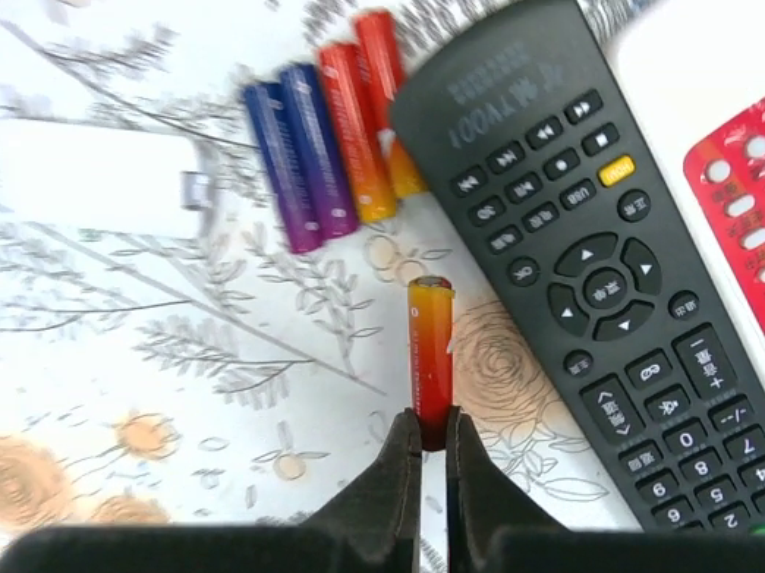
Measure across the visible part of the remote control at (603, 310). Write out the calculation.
Real size: about 4.5 cm
Opposite edges: (530, 347), (702, 261)
Apparent size = sqrt((702 - 530)^2 + (347 - 261)^2) = 192 px
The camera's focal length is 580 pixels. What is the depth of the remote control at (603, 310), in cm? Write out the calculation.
Distance from the camera = focal length * real size / apparent size = 580 * 4.5 / 192 = 13.6 cm
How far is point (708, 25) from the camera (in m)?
0.12
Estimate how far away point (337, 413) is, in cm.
17.9
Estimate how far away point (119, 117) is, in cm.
15.2
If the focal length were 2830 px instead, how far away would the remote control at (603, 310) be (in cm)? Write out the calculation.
Distance from the camera = focal length * real size / apparent size = 2830 * 4.5 / 192 = 66.3 cm
